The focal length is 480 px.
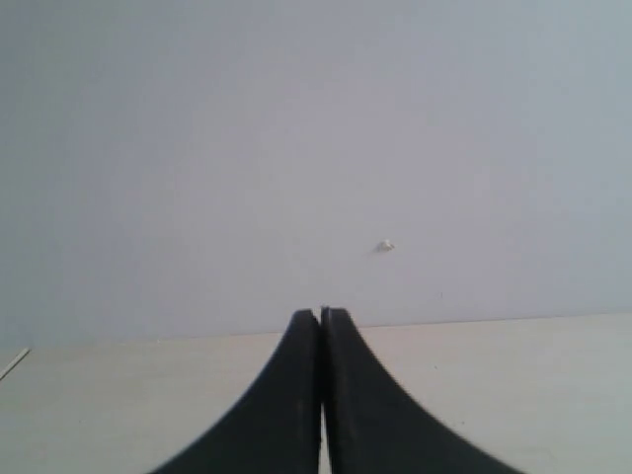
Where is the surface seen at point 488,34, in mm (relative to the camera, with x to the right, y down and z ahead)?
(223, -232, 627)

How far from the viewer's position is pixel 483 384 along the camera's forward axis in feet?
1.909

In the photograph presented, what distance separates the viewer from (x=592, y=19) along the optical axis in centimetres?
63.1

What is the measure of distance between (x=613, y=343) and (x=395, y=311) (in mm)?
293

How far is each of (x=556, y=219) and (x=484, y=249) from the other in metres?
0.110

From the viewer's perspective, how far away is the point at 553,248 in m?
0.720

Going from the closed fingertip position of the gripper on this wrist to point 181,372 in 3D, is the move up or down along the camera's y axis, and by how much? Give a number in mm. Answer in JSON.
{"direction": "down", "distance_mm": 171}

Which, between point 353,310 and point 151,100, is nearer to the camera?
point 151,100

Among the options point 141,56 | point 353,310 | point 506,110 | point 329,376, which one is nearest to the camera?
point 329,376

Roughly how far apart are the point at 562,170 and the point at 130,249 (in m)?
0.613

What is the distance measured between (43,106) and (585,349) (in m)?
0.768

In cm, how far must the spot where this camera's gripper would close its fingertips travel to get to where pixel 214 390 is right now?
51.4

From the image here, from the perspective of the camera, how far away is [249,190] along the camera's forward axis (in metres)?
0.665

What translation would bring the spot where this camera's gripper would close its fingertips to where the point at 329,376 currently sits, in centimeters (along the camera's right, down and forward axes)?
(0.1, -0.1, -2.8)

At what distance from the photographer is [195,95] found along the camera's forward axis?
0.626 meters

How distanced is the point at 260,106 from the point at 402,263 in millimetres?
302

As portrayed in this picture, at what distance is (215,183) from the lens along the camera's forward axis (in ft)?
2.163

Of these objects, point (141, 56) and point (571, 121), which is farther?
point (571, 121)

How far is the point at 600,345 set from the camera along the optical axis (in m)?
0.664

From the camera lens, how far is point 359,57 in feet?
2.053

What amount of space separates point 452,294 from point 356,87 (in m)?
0.338

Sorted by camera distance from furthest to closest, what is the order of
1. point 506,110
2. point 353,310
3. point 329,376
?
point 353,310 > point 506,110 > point 329,376

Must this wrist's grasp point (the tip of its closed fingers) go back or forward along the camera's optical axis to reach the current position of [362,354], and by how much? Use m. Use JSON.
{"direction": "back", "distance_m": 0.027}

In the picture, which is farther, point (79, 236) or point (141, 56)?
point (79, 236)

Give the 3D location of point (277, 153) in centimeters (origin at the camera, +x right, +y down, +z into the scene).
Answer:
(-4.9, -8.3, 65.4)

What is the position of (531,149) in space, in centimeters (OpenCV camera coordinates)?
(30.0, -9.0, 67.6)

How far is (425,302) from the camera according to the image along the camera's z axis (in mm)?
731
